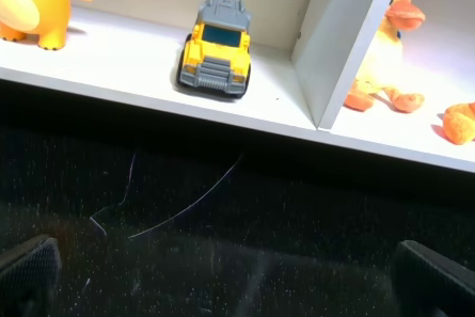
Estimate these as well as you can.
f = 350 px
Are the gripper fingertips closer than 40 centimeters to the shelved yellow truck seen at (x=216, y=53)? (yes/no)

yes

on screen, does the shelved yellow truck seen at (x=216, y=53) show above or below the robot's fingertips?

above

